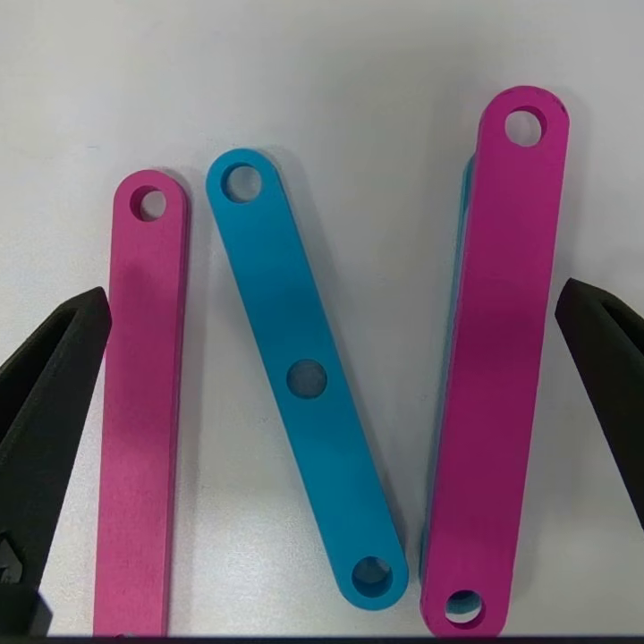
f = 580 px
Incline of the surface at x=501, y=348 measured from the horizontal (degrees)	2
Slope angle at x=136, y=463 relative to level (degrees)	2
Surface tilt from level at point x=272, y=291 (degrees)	1
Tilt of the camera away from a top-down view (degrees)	1
